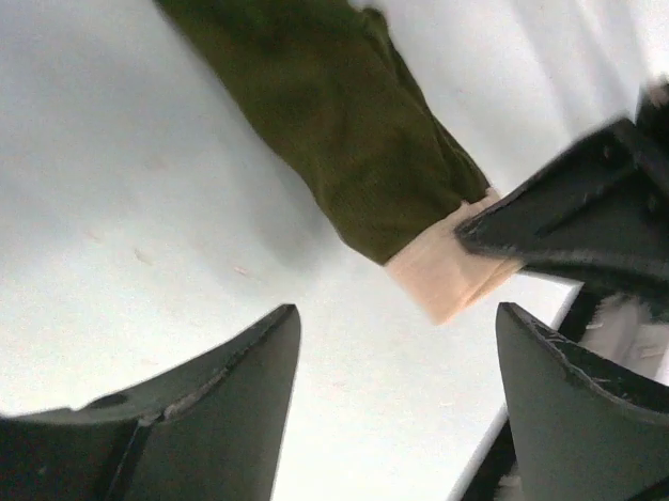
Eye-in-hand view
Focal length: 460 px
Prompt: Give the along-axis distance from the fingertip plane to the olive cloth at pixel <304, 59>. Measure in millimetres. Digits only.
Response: 107

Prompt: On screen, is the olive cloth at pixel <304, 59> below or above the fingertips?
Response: above

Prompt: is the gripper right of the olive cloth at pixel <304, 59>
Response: yes

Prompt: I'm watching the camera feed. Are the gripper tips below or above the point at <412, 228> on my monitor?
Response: below

